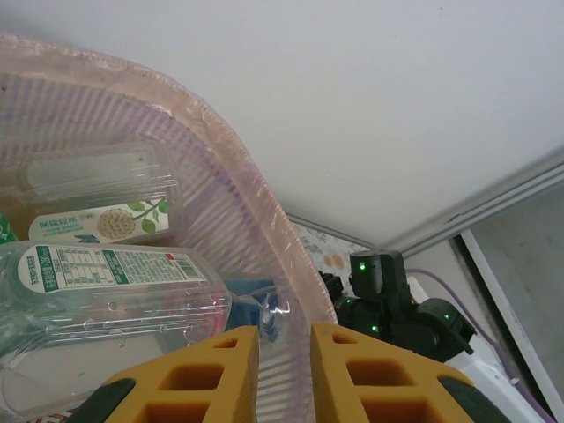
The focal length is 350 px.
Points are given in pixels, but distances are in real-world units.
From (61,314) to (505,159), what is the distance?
0.95m

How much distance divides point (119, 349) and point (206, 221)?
15.2 cm

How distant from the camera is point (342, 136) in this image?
66.2 centimetres

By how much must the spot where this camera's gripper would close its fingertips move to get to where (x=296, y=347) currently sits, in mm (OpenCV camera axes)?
(10, 54, 134)

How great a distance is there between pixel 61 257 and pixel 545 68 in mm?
786

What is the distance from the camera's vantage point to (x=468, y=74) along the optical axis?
0.59 m

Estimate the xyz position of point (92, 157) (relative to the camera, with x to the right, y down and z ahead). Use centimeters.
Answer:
(-12.3, -3.6, 22.8)

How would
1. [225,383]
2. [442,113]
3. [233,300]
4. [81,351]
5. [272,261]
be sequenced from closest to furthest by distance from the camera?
1. [225,383]
2. [81,351]
3. [233,300]
4. [272,261]
5. [442,113]

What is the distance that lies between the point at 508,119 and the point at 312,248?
0.49 m

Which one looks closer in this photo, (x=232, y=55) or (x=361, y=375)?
(x=361, y=375)

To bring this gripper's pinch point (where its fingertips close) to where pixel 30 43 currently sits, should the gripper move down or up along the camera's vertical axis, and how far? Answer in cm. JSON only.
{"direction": "up", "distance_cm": 11.7}

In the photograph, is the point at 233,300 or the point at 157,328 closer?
the point at 157,328

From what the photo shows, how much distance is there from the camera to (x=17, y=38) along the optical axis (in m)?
0.16

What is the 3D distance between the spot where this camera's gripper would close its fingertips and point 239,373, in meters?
0.03

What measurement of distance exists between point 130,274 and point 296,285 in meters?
0.12

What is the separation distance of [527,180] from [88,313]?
102.1cm

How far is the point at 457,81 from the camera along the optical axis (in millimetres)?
601

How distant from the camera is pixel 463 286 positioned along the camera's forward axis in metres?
0.96

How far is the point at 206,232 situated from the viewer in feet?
0.92

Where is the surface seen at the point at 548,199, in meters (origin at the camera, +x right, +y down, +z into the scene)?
(0.673, -0.030, 0.855)

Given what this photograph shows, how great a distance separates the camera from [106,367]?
130 millimetres

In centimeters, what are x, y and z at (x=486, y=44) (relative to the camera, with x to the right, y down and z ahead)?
(33.4, -26.8, 55.0)

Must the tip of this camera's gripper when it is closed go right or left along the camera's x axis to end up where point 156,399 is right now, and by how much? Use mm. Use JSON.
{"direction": "left", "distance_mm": 23}

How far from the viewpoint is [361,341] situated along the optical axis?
0.08 metres

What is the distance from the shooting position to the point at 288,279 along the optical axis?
0.24 m

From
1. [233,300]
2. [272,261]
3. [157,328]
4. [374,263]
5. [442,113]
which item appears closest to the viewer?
[157,328]

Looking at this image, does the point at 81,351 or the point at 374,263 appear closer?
the point at 81,351
